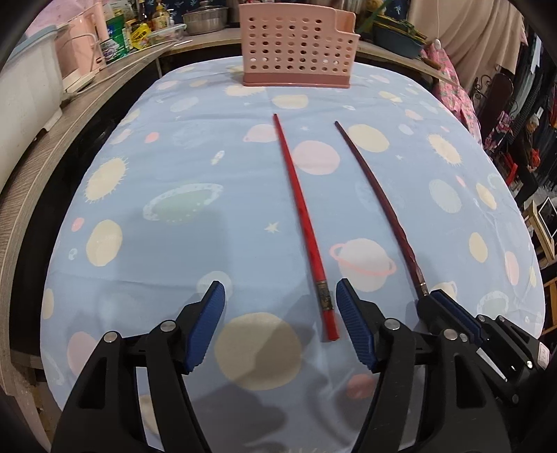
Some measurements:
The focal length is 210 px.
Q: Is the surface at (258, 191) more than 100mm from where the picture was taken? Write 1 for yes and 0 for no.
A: 1
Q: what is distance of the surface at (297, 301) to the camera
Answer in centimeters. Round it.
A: 13cm
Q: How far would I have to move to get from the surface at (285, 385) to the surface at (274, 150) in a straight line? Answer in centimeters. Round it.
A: 20cm
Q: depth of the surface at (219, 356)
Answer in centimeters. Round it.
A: 11cm
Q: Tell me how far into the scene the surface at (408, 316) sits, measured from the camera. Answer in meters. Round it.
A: 0.12m
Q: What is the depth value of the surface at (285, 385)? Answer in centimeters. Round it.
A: 10cm
